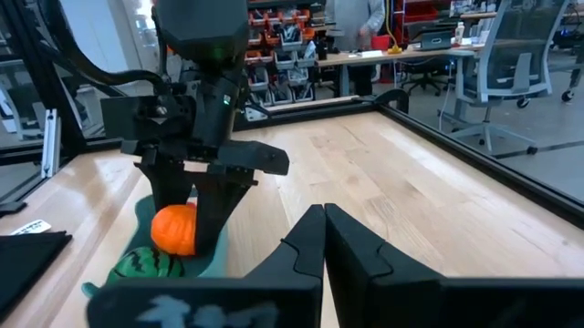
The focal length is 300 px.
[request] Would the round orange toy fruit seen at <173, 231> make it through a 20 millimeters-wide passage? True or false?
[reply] false
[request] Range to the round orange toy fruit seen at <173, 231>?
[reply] 251 millimeters
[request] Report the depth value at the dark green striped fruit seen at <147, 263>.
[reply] 244 millimeters
